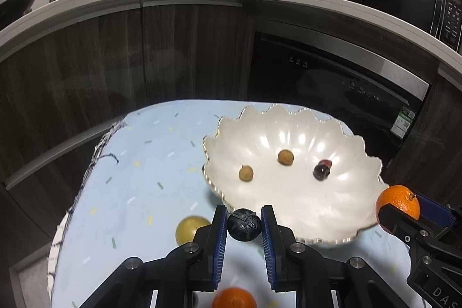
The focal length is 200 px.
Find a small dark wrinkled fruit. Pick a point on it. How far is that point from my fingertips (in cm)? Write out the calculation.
Where the fingertips would meet: at (242, 212), depth: about 13.1 cm
Small dark wrinkled fruit: at (243, 224), depth: about 10.9 cm
Ahead = object depth - fingertip depth = 10.9 - 13.1 = -2.2 cm
Right of the fingertips: about 0.0 cm
Down from the fingertips: about 0.1 cm
Total distance = sqrt(ahead^2 + right^2 + down^2) = sqrt((-2.2)^2 + 0.0^2 + 0.1^2) = 2.2 cm
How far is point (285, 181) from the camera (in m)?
0.314
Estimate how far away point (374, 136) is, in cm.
47.3
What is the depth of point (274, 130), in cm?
37.5
